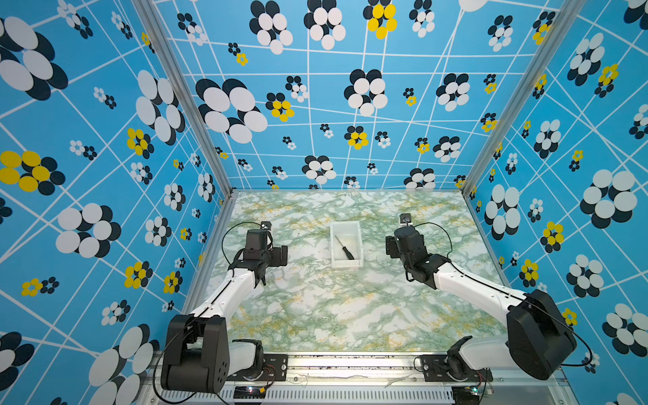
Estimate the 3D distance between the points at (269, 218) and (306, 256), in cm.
26.2
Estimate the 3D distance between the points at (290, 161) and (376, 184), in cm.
43.5
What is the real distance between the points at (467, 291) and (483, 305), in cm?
3.8
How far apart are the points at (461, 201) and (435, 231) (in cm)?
24.5
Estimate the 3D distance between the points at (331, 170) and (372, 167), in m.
0.19
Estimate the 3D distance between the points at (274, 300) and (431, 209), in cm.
79.0
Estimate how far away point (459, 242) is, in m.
1.04
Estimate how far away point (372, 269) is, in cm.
96.1
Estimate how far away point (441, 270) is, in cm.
59.4
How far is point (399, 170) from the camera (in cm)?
118.9
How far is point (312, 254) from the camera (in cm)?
100.5
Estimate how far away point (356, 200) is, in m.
1.19
